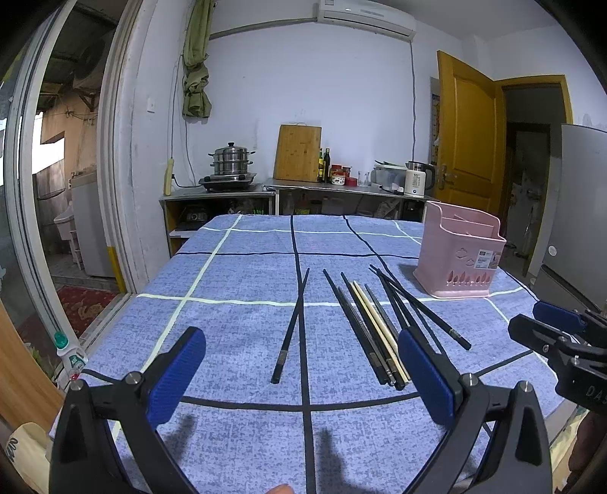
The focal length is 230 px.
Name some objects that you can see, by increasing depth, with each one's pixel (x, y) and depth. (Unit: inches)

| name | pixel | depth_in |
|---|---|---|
| black chopstick | [399, 384] | 7.3 |
| beige chopstick | [404, 374] | 7.7 |
| black chopstick | [275, 377] | 7.7 |
| black chopstick | [379, 366] | 8.3 |
| black chopstick | [439, 322] | 10.5 |
| pink plastic utensil holder | [461, 248] | 11.4 |
| white electric kettle | [415, 177] | 51.2 |
| silver steamer pot | [232, 159] | 52.4 |
| wooden cutting board | [297, 155] | 62.4 |

